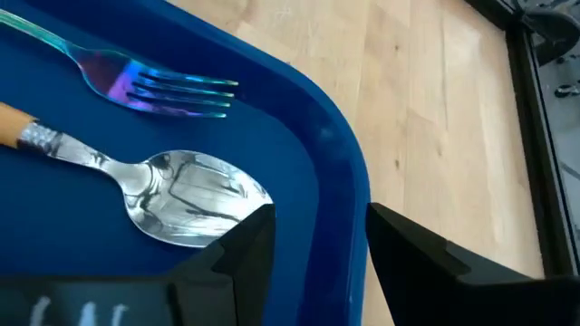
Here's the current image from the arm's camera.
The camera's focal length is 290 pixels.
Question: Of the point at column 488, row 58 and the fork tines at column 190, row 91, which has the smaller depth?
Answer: The fork tines at column 190, row 91 is the nearer one.

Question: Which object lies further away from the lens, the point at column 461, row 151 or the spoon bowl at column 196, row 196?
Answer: The point at column 461, row 151, by depth.

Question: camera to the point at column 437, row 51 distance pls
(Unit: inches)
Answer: The camera is 10.7 inches from the point at column 437, row 51.

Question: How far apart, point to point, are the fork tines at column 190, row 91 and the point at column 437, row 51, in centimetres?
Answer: approx 23.9 centimetres

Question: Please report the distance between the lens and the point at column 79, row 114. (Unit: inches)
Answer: 4.7 inches, roughly.

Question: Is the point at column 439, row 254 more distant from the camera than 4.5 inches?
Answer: no

